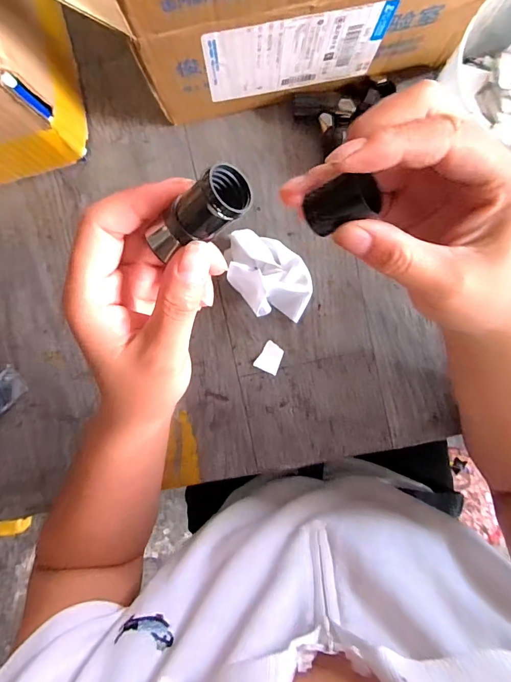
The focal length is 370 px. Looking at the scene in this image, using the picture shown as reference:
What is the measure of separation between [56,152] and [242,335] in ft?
0.720

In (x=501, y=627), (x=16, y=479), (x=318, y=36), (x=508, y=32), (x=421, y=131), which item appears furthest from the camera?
(x=16, y=479)

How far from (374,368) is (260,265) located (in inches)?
5.53

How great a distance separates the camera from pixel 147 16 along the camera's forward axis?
0.217m

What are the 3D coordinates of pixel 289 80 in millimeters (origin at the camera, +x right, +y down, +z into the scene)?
(28, -211, 303)

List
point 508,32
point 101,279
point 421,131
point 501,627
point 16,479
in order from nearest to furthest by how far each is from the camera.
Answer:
point 421,131 < point 101,279 < point 501,627 < point 508,32 < point 16,479

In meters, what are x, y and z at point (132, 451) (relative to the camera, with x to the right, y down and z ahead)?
(-0.079, 0.071, 0.241)

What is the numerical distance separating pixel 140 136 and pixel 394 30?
218mm

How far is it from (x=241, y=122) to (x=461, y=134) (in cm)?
24.3

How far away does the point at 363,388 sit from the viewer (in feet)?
1.138

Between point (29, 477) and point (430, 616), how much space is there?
348 mm

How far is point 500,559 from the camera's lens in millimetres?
251

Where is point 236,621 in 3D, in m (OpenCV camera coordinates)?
(-0.012, 0.177, 0.237)

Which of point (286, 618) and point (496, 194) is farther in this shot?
point (286, 618)

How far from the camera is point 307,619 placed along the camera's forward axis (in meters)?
0.232

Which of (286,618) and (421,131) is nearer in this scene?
(421,131)

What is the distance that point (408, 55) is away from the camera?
0.296m

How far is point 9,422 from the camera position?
1.175 feet

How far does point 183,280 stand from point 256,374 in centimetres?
19.3

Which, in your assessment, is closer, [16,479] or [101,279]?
[101,279]

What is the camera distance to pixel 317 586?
0.256 meters

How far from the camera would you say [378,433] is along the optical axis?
34.7cm

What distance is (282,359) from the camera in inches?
13.64
